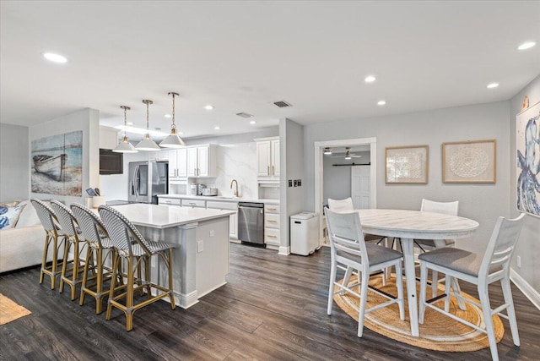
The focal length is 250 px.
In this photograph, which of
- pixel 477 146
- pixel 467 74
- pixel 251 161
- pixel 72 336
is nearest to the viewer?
pixel 72 336

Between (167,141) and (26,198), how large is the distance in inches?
175

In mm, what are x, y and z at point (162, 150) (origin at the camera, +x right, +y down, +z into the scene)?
(-2815, -773, 6547)

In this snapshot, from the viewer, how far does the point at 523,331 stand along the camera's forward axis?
2.14m

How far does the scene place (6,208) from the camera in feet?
13.1

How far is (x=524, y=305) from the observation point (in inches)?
101

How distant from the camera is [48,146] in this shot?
462 cm

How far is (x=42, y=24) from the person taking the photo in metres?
1.72

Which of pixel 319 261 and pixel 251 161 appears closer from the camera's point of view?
pixel 319 261

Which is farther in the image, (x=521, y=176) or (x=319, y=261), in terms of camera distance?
(x=319, y=261)

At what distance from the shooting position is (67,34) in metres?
1.83

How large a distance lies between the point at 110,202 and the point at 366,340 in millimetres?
7361

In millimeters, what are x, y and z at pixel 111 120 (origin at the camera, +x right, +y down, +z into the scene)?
(-2912, -1103, 4605)

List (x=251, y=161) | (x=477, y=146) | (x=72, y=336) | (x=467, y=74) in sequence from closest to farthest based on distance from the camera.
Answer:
(x=72, y=336)
(x=467, y=74)
(x=477, y=146)
(x=251, y=161)

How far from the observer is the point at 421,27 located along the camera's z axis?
177 cm

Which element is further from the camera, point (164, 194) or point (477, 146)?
point (164, 194)

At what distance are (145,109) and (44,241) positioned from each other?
2493 millimetres

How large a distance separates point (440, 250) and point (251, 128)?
401 cm

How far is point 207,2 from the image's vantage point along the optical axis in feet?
4.99

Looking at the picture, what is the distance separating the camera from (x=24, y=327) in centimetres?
223

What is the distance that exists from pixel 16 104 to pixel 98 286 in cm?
310

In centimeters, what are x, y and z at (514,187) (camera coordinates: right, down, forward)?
(316, 9, 324)

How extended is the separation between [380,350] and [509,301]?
3.53 ft
